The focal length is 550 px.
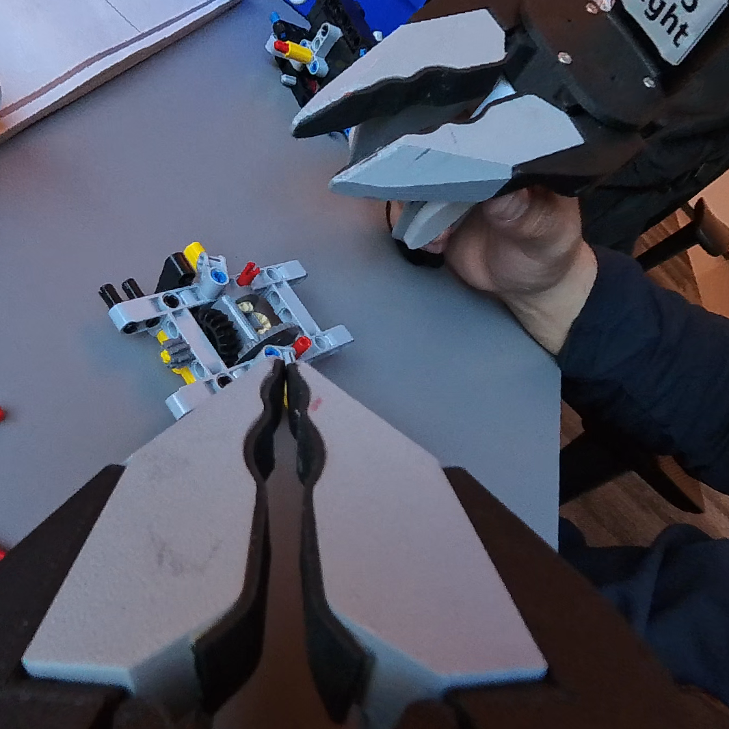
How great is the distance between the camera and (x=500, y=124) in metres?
0.21

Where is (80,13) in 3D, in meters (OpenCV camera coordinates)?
(-0.123, -0.148, 0.234)

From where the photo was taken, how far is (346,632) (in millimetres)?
66

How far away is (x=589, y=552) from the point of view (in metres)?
0.35

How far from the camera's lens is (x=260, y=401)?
11.1 centimetres

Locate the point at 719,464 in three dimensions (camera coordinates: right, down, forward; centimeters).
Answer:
(23.5, 7.2, 41.0)

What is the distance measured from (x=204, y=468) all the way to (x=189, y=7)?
0.986 feet

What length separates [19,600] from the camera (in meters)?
0.06

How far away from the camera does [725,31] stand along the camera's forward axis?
0.771 feet

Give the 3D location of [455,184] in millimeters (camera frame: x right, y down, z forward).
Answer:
(28, -60, 201)

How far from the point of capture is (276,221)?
262mm

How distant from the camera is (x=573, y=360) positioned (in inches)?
14.86

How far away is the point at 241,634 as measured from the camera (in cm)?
6.6
